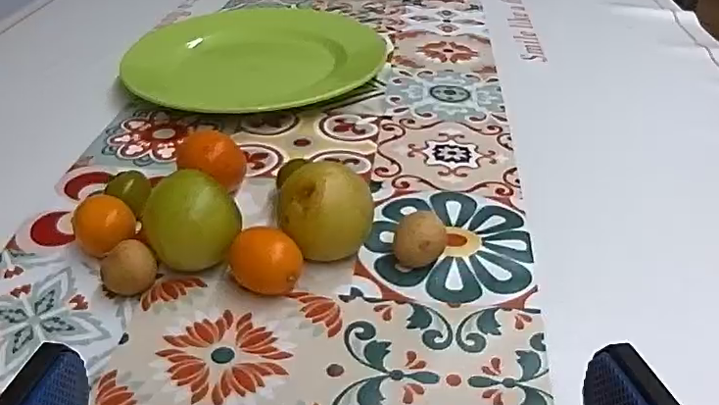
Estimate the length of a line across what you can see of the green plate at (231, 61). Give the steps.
Physical span ≈ 21.7 cm
Edge pixels: (121, 60), (384, 60)
Apparent span = 384 - 121 = 263 px
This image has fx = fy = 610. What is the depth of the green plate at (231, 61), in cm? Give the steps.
Distance from the camera = focal length × physical span / apparent span = 610 × 21.7 / 263 = 50.3 cm
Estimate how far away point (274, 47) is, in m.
0.531
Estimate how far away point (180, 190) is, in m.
0.276
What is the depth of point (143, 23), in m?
0.621
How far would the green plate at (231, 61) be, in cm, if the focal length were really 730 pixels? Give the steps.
Distance from the camera = focal length × physical span / apparent span = 730 × 21.7 / 263 = 60.2 cm
